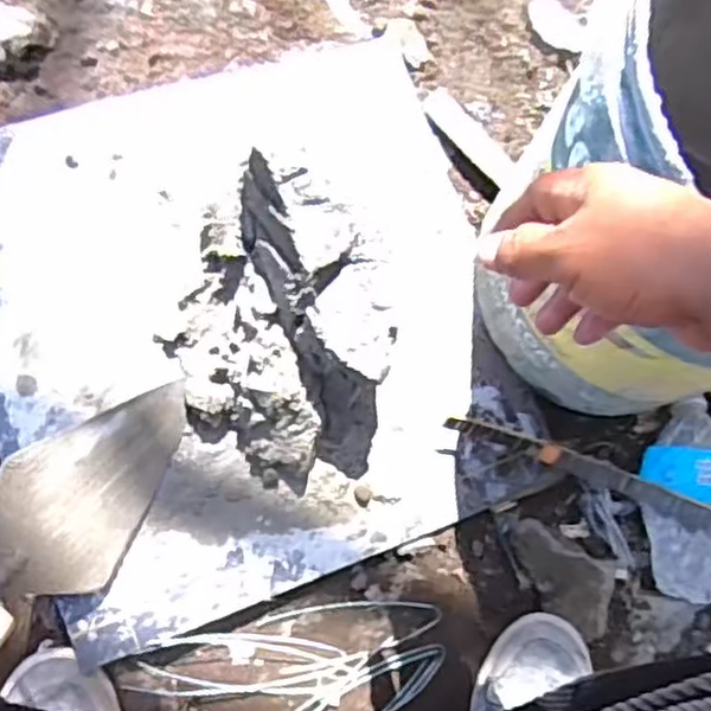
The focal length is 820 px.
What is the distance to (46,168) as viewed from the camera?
713 millimetres

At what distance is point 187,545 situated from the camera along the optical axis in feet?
2.105

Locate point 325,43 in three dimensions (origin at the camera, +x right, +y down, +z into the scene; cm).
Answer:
(-2.6, -27.1, 81.2)

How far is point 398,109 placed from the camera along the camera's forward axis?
0.796 m

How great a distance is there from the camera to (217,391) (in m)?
0.656

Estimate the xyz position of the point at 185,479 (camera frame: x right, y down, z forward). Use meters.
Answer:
(-0.137, 0.103, 0.658)

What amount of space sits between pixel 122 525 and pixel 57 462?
7.7 cm

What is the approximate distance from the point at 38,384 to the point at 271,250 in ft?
0.695

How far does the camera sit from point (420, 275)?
2.455 feet

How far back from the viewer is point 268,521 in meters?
0.662

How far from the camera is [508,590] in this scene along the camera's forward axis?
0.694 m

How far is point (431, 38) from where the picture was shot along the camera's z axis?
32.99 inches

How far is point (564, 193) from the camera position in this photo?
1.314 feet

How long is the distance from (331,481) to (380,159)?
0.294m

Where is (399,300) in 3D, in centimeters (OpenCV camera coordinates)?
(3.9, -4.2, 73.8)
